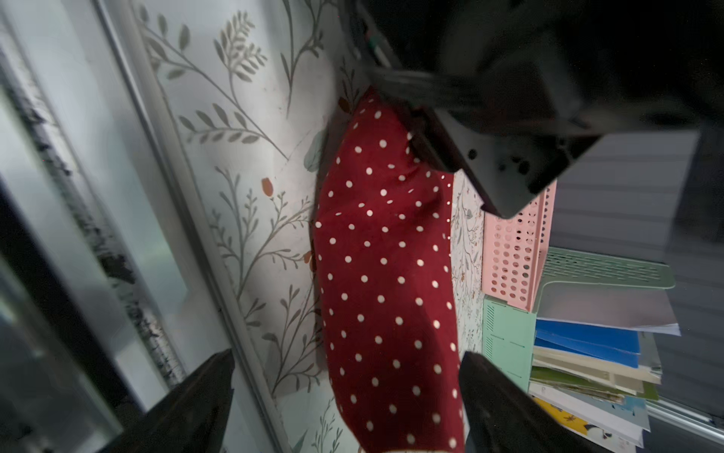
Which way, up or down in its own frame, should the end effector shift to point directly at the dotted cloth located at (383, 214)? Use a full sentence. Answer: To aim directly at the dotted cloth located at (383, 214), the end effector must shift, in its own frame, up.
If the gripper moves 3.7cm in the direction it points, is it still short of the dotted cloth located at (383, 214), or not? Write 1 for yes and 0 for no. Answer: 1
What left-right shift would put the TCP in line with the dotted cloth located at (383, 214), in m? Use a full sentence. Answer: Taken left-right from the claw, the dotted cloth located at (383, 214) is located 0.014m right.
